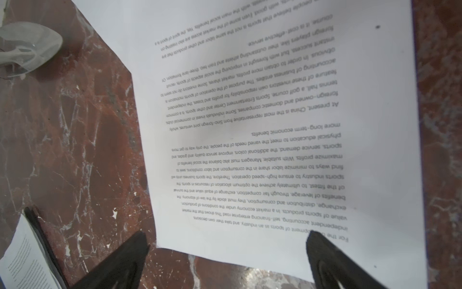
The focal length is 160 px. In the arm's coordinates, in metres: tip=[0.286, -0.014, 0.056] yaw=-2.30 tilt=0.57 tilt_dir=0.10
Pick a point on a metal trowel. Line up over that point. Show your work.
Metal trowel: pixel (37, 48)
Going straight down, the gripper lands at: (247, 205)
Gap right in the image ≈ -0.280 m
Gap up in the image ≈ 0.159 m
Image right, in the arm's axes = (cos(yaw), sin(yaw)) = (cos(-2.30), sin(-2.30)) = (-0.666, -0.746)
Image up, in the arm's axes = (-sin(yaw), cos(yaw)) = (0.746, -0.666)
Move = gap right × image right + gap up × image up = -0.280 × (-0.666, -0.746) + 0.159 × (0.746, -0.666) = (0.305, 0.103) m
Target = tip + move = (0.286, -0.014) + (0.305, 0.103) = (0.591, 0.089) m
Distance to move = √(0.305² + 0.103²) = 0.322 m
Lined up before the move (within 0.02 m)? 0.322 ≥ 0.02, so no
